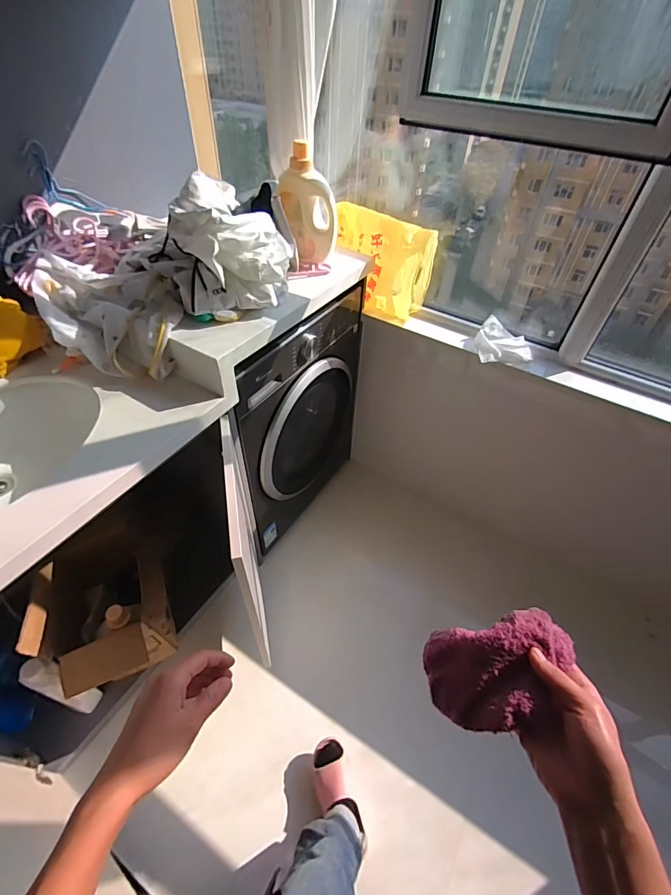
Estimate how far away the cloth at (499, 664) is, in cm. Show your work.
Edge pixels: (422, 662), (576, 662)
Actual size ~ 14.6 cm
Apparent size = 576 - 422 = 154 px
Focal length ~ 400 px
Distance from the camera = focal length * actual size / apparent size = 400 * 14.6 / 154 = 37.9 cm
